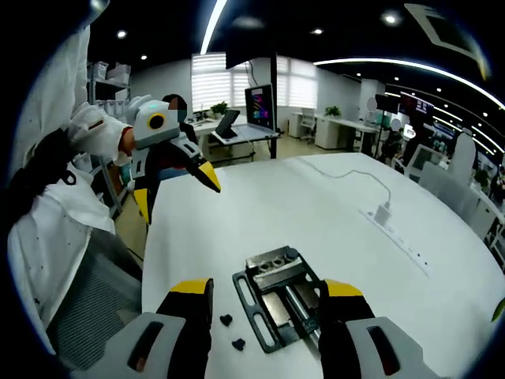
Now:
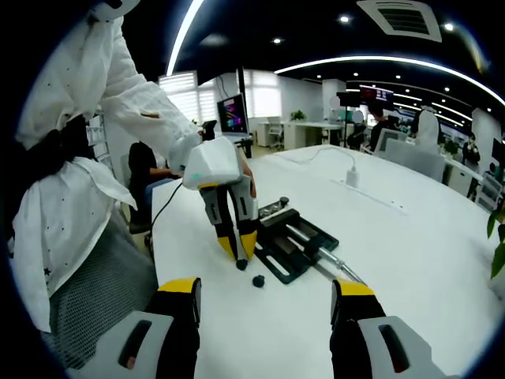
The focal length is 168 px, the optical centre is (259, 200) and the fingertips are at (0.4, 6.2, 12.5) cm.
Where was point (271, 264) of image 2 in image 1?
[257, 327]
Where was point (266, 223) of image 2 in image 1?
[260, 282]
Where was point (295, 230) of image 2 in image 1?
[294, 296]
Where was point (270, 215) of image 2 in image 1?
[267, 272]
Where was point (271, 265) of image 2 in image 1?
[256, 328]
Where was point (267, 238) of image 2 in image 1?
[260, 298]
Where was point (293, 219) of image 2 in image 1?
[295, 280]
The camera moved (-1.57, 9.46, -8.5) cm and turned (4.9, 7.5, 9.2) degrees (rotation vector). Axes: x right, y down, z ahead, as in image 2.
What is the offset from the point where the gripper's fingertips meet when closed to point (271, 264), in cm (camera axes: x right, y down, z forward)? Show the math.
Same point in image 1: (257, 327)
Lens distortion: too large to triangulate
Depth by eye ≈ 25.9 cm
Right of the camera ≈ 2.0 cm
Down from the camera ≈ 10.3 cm
Offset = (right, down, depth) - fingertips = (2.0, 10.3, 25.9) - (0.4, 6.2, 12.5) = (1.6, 4.1, 13.4) cm
Between the fingers? no
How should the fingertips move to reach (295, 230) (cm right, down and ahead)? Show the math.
Same point in image 1: (294, 296)
Lens distortion: too large to triangulate
Depth by eye ≈ 28.1 cm
Right of the camera ≈ 6.2 cm
Down from the camera ≈ 5.0 cm
Offset = (right, down, depth) - fingertips = (6.2, 5.0, 28.1) - (0.4, 6.2, 12.5) = (5.8, -1.2, 15.6) cm
Between the fingers? no
